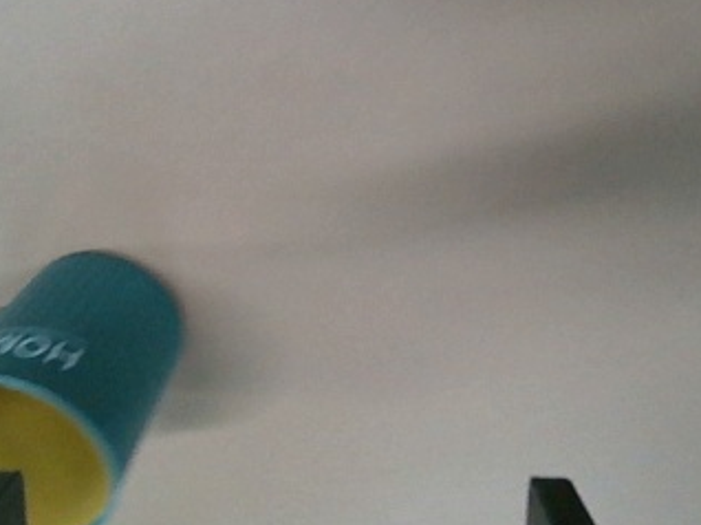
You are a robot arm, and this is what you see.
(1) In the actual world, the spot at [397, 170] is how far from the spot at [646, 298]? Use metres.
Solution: Close to 0.117 m.
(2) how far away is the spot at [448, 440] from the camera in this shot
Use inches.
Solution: The camera is 16.0 in from the spot at [448, 440].
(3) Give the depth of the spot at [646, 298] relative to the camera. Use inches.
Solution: It's roughly 14.1 in from the lens.
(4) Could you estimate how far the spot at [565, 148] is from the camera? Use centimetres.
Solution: I'd estimate 33.0 cm.
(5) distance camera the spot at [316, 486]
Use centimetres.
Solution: I'd say 43.2 cm.
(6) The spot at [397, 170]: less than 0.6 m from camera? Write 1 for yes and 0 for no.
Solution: 1
